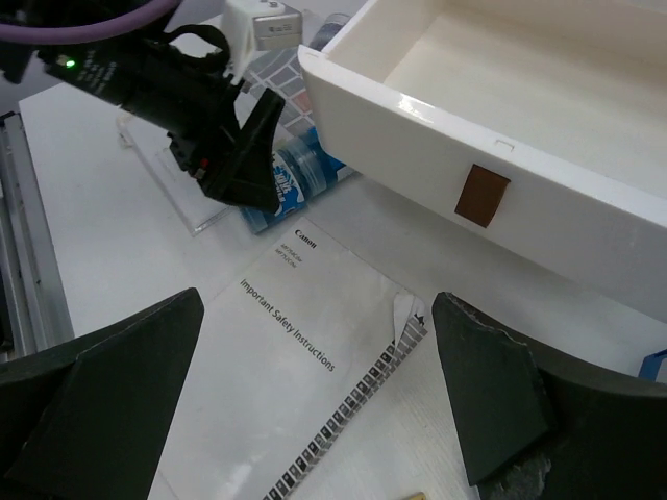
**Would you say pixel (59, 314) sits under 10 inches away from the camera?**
No.

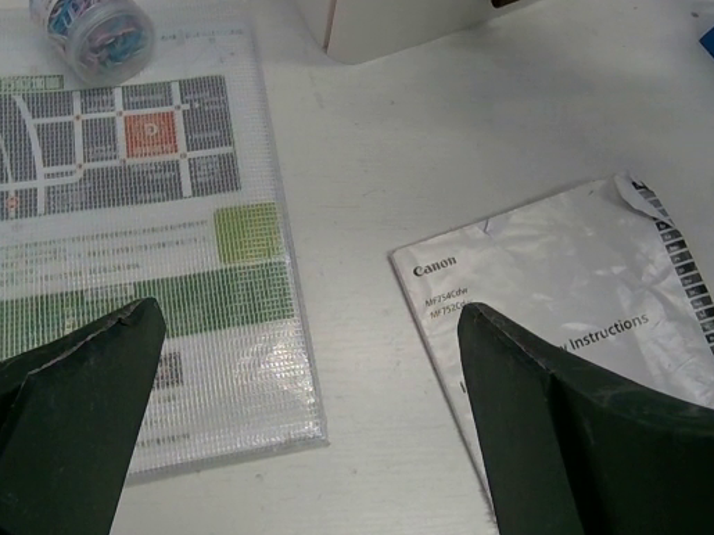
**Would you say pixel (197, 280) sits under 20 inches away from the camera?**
Yes.

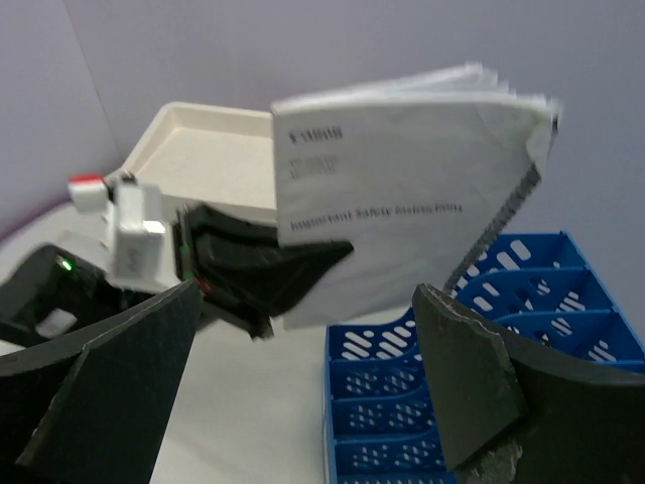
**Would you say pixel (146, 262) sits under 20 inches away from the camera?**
Yes.

